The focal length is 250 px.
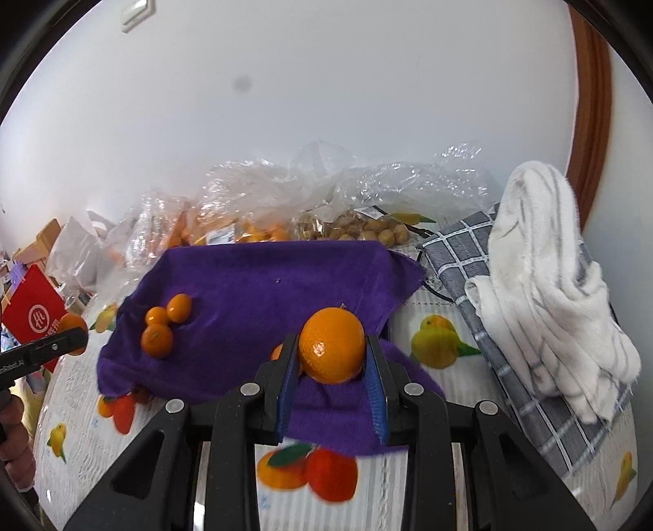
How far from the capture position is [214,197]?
34.8 cm

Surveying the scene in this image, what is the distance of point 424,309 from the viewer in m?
0.26

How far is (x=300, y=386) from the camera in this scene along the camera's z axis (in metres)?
0.21

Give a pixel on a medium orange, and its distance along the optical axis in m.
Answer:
(331, 345), 0.107 m

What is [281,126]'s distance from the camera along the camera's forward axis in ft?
1.09

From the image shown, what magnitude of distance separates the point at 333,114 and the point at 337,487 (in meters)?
0.44

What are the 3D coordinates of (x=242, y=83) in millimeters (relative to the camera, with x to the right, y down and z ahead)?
(-137, -298, 283)

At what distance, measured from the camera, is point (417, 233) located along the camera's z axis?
1.136ft

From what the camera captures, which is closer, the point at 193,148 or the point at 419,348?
the point at 419,348

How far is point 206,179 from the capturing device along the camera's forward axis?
354 mm

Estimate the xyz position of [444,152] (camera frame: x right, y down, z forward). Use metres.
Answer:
(0.145, -0.161, 0.270)

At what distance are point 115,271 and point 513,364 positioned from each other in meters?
0.65

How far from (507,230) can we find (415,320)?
16.3 cm

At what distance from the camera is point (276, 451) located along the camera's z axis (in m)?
0.17

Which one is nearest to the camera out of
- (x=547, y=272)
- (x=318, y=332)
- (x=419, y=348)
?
(x=318, y=332)

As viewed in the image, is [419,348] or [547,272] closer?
[547,272]

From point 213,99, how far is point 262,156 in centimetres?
14.0

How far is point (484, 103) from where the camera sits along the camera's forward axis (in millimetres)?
262
